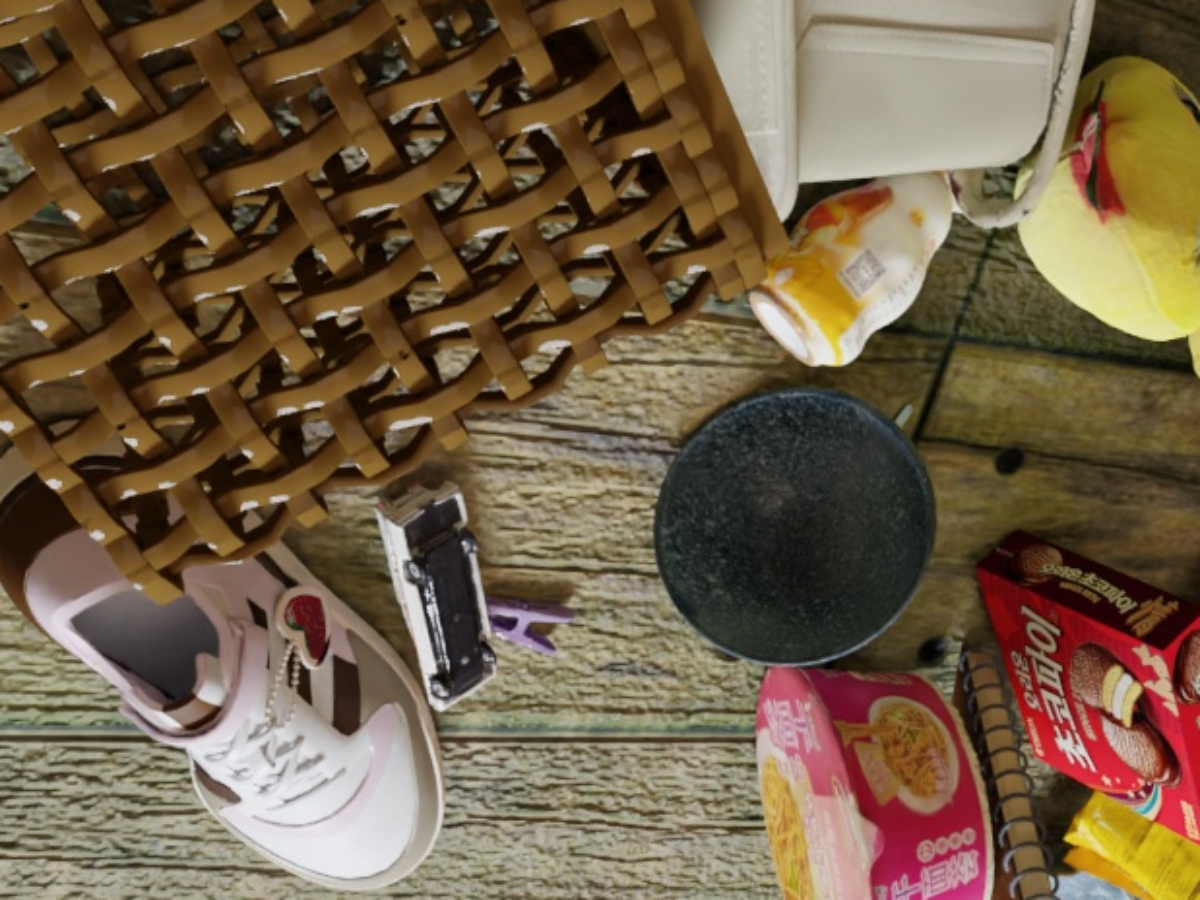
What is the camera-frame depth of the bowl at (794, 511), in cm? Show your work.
Edge pixels: (652, 527), (935, 527)
True span parallel to the image plane: about 13.8 cm
Span in the image = 935 - 652 = 283 px
Focal length: about 1780 px
Distance = focal length * true span / span in the image = 1780 * 13.8 / 283 = 86.8 cm
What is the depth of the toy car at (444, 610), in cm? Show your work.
Edge pixels: (417, 486), (466, 696)
True span parallel to the image plane: about 10.1 cm
Span in the image = sqrt((466 - 417)^2 + (696 - 486)^2) = 216 px
Distance = focal length * true span / span in the image = 1780 * 10.1 / 216 = 83.2 cm
